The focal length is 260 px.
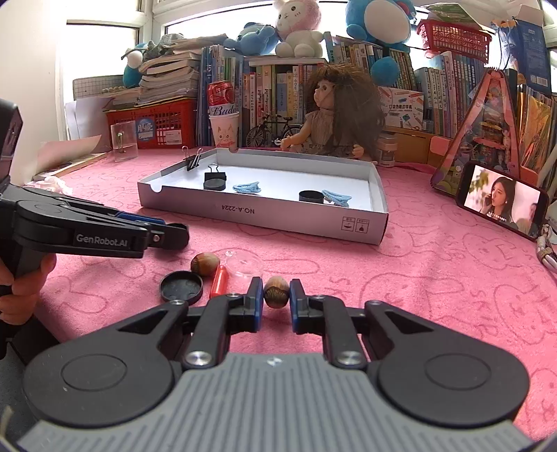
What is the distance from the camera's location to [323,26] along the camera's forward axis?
1.917 ft

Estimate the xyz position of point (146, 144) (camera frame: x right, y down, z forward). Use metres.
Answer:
(-0.415, -0.250, 0.733)

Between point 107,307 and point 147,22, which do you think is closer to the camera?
point 107,307

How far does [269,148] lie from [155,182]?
0.371 meters

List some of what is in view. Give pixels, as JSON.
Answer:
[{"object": "big glass windows", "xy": [101, 69]}]

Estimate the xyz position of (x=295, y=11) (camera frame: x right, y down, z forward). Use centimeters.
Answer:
(5.6, -59.8, 55.5)

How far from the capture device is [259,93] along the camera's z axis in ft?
2.086

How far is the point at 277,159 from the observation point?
1.528 ft

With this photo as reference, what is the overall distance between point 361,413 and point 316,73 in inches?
23.72

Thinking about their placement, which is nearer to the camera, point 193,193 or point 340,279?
point 340,279

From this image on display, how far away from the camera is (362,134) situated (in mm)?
473

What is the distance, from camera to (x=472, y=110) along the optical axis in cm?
30.4

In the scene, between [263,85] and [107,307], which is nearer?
[107,307]

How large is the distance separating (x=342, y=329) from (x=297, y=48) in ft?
2.273

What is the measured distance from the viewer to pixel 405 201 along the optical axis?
356mm

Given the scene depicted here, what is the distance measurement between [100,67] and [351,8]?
0.854 metres

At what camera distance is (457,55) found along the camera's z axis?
0.428 meters

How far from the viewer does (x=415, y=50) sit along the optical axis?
540 millimetres
